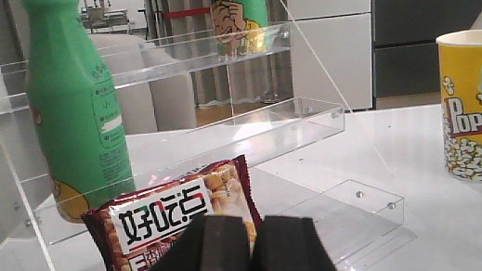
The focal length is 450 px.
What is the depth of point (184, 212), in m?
0.36
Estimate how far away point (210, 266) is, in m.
0.09
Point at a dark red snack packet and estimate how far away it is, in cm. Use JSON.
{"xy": [134, 229], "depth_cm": 34.2}
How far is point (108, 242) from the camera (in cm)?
33.6
